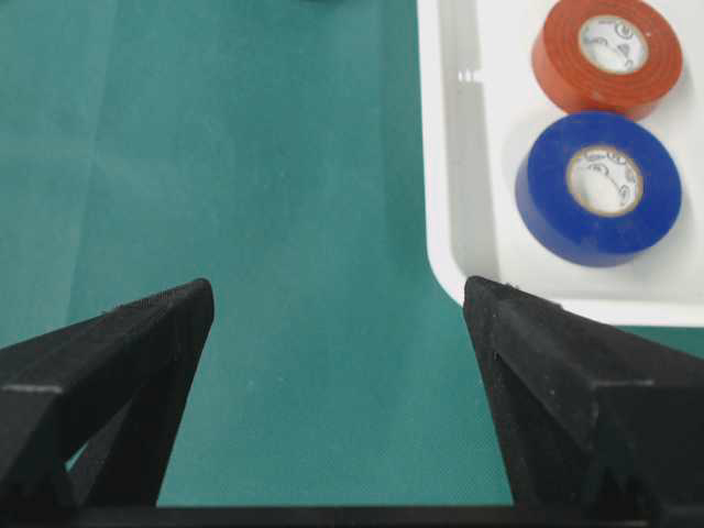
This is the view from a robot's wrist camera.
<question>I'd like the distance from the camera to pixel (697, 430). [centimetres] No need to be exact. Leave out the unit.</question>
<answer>8</answer>
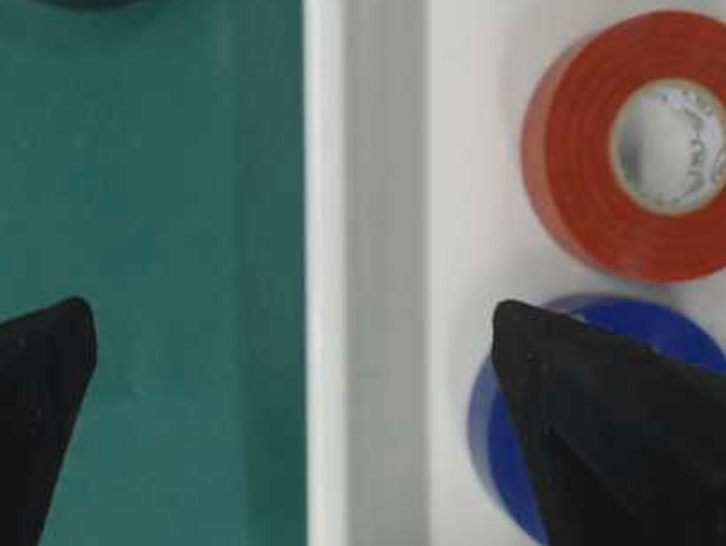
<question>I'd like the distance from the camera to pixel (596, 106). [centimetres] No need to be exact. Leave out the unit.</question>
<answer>31</answer>
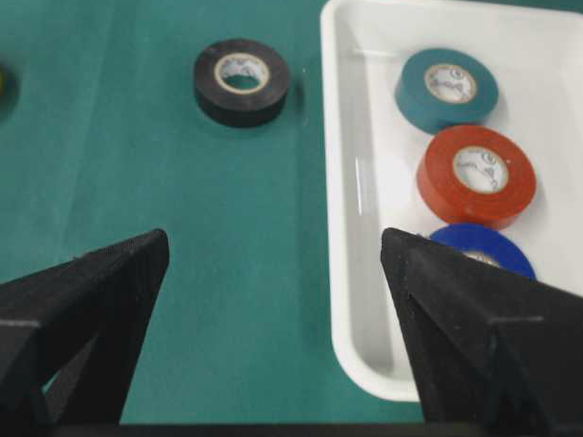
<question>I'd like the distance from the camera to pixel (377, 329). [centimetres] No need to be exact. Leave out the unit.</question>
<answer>35</answer>
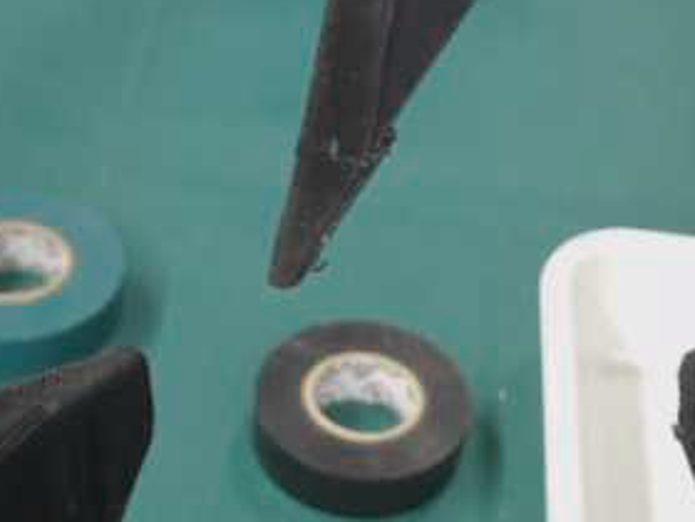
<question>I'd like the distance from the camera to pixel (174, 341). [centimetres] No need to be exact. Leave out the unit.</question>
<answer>52</answer>
